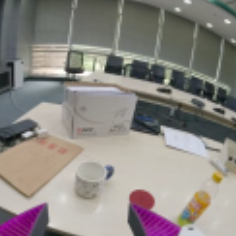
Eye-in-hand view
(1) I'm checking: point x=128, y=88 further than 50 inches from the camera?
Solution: yep
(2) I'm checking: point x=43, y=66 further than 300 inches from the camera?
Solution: nope
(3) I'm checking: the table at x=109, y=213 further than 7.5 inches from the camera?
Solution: yep
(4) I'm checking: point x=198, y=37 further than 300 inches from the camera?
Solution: nope
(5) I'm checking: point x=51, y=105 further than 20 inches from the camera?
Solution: yep
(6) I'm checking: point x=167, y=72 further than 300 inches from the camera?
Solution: nope
